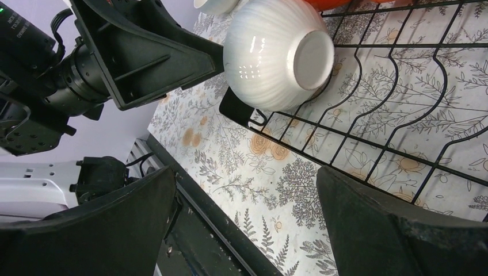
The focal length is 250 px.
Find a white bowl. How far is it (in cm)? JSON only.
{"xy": [278, 45], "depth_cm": 21.4}
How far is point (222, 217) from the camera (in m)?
0.36
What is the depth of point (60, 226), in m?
0.06
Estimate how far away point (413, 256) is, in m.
0.06
